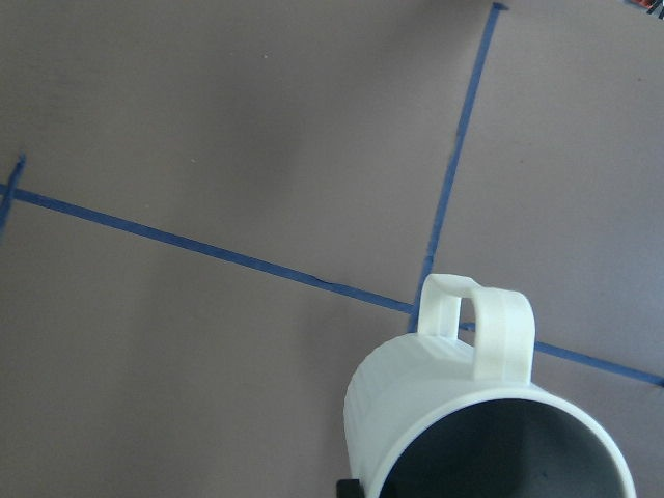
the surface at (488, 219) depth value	20.1 in
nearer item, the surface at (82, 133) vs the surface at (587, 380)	the surface at (82, 133)
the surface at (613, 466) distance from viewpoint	7.0 in
